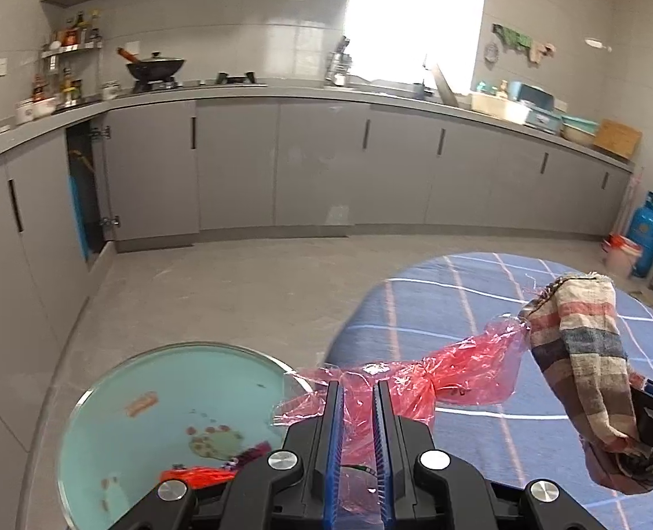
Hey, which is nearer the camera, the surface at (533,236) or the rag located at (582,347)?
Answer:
The rag located at (582,347)
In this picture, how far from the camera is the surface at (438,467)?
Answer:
Approx. 0.07 m
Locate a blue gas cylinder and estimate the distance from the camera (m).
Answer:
(646,231), 1.87 m
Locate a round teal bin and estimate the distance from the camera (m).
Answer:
(170,416), 0.34 m
